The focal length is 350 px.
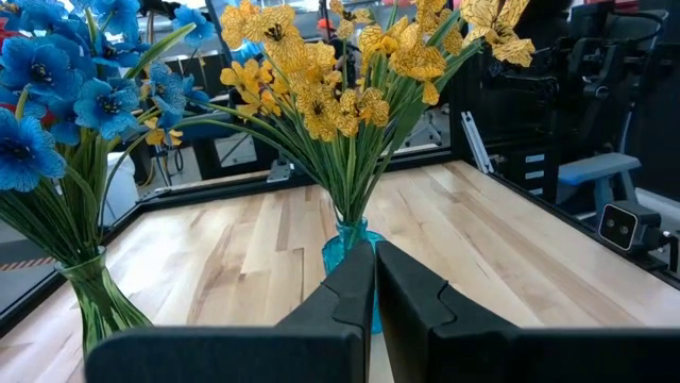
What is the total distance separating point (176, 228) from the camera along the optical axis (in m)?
0.64

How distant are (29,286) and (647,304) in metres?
0.75

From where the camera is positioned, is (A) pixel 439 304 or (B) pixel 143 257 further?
(B) pixel 143 257

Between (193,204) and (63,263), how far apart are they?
1.556ft

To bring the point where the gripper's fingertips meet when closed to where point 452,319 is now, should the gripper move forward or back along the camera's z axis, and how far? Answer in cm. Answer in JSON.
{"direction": "back", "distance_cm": 5.0}

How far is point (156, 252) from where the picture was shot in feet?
1.84

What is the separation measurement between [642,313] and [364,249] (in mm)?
356

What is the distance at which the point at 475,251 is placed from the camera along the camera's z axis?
0.44m

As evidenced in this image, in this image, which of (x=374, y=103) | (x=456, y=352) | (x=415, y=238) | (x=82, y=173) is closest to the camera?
(x=456, y=352)

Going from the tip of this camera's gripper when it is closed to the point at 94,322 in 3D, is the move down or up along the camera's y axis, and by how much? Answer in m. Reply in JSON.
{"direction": "down", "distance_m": 0.090}

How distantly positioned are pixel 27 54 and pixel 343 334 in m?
0.23

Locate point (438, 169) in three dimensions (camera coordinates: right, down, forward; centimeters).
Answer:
(20.5, -5.4, 74.2)

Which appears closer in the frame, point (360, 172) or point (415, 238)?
point (360, 172)

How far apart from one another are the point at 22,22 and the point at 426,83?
0.842 feet

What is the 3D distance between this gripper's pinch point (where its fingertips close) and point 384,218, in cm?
45.5

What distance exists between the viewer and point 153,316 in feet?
1.33

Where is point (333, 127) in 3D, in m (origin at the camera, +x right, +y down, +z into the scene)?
(-0.006, -0.043, 0.217)

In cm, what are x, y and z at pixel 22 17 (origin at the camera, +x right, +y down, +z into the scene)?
(-20.3, -11.2, 21.7)

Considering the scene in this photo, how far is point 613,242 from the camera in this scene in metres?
0.39

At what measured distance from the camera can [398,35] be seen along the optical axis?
18.0 centimetres

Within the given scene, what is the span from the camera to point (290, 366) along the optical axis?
3.6cm

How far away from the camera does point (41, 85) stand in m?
0.18

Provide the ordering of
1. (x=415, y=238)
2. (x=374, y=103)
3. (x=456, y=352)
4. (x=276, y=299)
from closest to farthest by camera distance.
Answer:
1. (x=456, y=352)
2. (x=374, y=103)
3. (x=276, y=299)
4. (x=415, y=238)

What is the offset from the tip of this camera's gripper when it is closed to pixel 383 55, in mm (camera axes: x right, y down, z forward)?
(12, -95, 79)

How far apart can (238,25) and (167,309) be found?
1.163ft

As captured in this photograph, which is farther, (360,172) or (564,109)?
(564,109)

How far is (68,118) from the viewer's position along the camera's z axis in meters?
0.21
